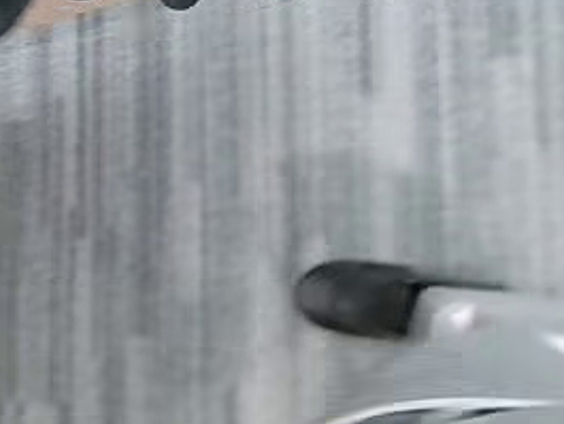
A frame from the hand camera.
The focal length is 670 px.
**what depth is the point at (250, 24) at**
58.6 centimetres

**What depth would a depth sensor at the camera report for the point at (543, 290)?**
56.6 centimetres

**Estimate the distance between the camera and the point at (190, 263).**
58.9 centimetres

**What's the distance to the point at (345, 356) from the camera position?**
57.6 centimetres

